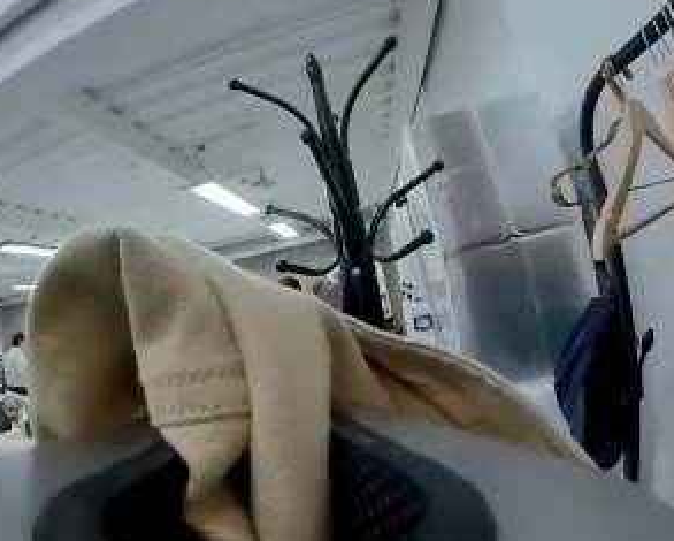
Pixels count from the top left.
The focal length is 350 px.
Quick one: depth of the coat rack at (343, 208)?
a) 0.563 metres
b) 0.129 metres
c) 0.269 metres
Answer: a) 0.563 metres
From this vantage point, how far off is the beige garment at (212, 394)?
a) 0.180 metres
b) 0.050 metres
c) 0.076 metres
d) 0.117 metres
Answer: c) 0.076 metres
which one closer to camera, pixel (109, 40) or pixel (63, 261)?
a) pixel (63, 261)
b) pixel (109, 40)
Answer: a) pixel (63, 261)
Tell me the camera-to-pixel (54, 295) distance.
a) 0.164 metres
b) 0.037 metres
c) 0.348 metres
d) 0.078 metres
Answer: d) 0.078 metres
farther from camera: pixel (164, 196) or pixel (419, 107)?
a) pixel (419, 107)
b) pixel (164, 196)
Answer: b) pixel (164, 196)
